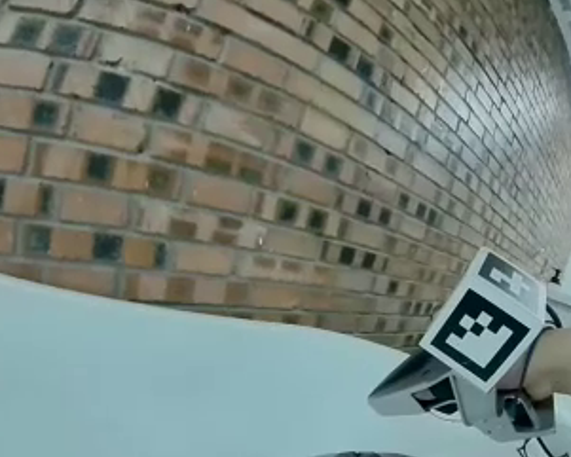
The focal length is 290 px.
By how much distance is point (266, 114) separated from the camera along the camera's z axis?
21.34 inches

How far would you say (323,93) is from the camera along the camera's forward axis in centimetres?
58.5

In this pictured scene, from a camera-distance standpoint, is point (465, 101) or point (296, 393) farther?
point (465, 101)

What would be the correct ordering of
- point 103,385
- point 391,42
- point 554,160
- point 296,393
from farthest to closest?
1. point 554,160
2. point 391,42
3. point 296,393
4. point 103,385

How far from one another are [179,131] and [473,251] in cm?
104.6

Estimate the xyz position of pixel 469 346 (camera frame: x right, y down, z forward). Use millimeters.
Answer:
(123, 75, 155)

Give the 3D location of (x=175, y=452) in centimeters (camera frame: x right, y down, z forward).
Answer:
(-22.4, 39.3, 42.0)

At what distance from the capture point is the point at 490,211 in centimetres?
98.9

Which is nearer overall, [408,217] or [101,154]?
[101,154]

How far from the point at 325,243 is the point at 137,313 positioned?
0.400 meters

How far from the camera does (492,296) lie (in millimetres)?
150

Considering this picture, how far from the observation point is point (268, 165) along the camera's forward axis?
55.8 centimetres

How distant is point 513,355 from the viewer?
136 millimetres

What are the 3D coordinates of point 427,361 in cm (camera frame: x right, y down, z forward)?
(12.3, 11.3, 20.9)

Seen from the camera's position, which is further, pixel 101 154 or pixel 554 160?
pixel 554 160

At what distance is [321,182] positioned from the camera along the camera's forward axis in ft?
2.019

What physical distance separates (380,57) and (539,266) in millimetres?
1824

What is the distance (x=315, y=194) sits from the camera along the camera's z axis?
614 millimetres

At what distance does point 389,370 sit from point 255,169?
503 mm

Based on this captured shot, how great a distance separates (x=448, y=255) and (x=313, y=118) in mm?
659

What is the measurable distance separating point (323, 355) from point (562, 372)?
489 millimetres

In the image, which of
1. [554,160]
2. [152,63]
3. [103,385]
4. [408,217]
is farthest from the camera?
[554,160]

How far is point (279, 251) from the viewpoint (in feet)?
1.944
